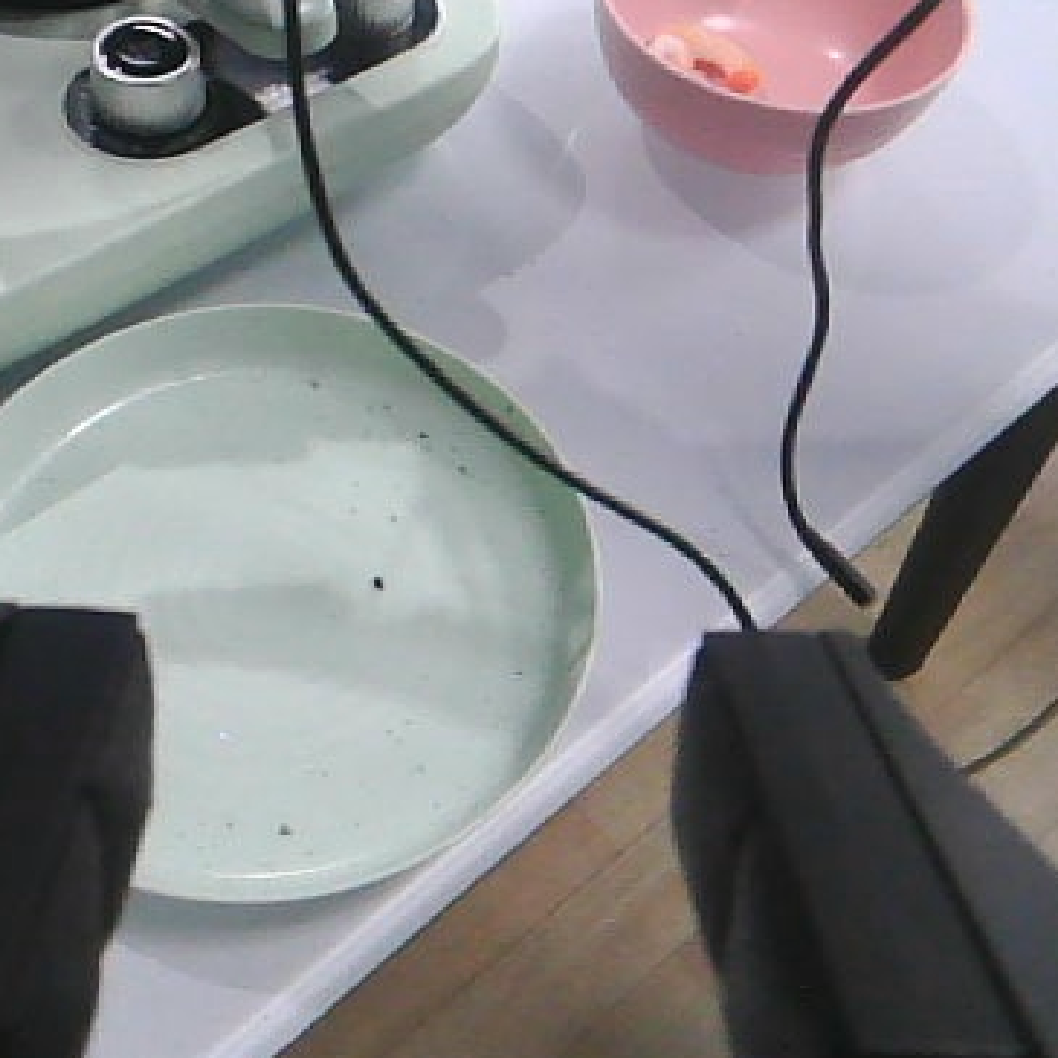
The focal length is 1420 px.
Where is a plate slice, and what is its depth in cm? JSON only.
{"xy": [360, 589], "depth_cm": 40.3}
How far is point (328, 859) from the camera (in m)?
0.356
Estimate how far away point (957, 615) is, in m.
1.331
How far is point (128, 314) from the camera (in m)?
0.458
